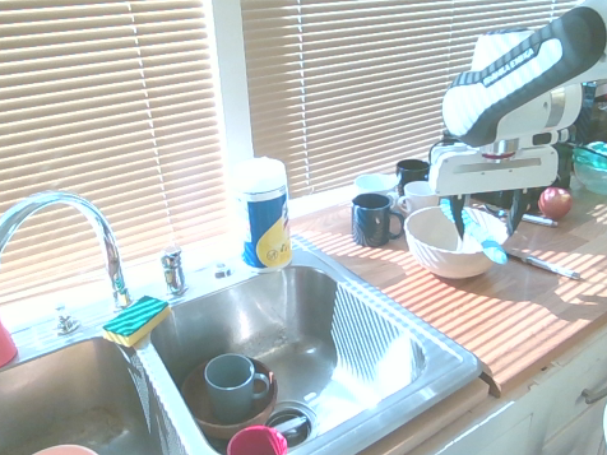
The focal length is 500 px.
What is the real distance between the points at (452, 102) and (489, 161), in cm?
19.4
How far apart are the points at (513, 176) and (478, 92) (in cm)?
25.5
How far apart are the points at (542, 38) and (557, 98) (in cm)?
14.9
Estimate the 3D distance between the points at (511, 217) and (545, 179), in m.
0.09
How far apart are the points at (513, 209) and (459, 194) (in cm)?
10.2
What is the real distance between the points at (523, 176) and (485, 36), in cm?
23.7
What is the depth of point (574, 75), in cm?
48.8
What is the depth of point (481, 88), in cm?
59.3
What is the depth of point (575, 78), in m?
0.49
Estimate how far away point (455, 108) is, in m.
0.63
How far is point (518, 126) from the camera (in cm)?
62.8
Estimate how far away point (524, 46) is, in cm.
52.3
